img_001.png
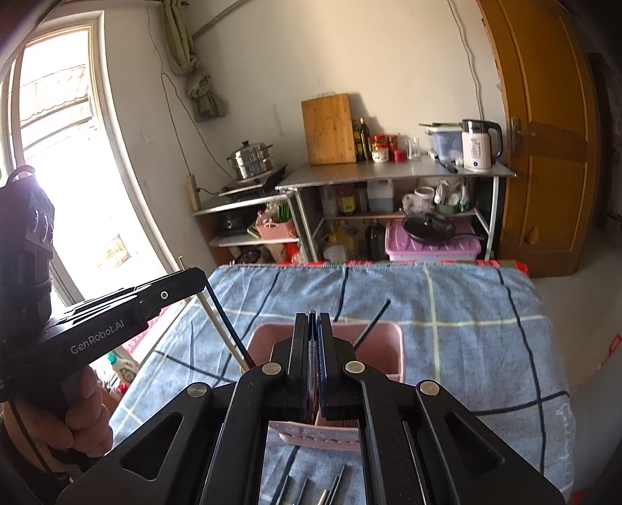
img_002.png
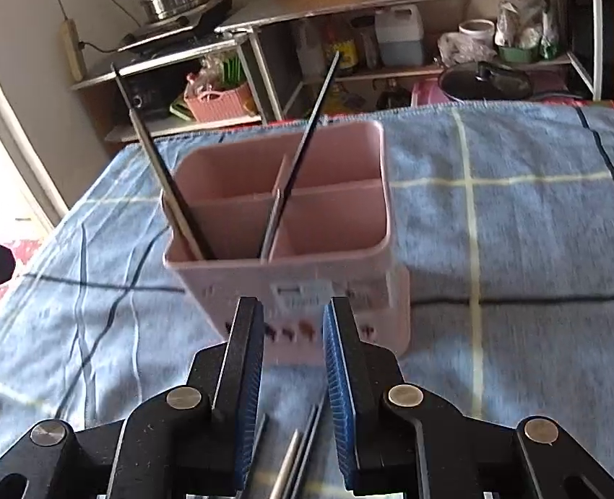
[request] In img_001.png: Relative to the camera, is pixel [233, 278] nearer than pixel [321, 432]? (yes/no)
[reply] no
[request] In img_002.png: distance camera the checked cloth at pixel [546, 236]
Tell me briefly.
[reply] Looking through the camera, the checked cloth at pixel [546, 236] is about 348 millimetres away.
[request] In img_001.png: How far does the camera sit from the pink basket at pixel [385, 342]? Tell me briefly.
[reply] The range from the camera to the pink basket at pixel [385, 342] is 219 millimetres.
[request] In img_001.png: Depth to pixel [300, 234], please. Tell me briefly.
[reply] The camera is separated from pixel [300, 234] by 1328 millimetres.
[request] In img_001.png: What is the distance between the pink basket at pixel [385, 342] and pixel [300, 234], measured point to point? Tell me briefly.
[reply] As the crow flies, the pink basket at pixel [385, 342] to pixel [300, 234] is 1138 millimetres.
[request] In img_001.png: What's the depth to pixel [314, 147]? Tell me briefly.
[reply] The camera sees pixel [314, 147] at a depth of 1398 millimetres.
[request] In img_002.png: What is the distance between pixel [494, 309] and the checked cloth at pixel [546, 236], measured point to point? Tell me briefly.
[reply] The distance separating pixel [494, 309] and the checked cloth at pixel [546, 236] is roughly 92 millimetres.
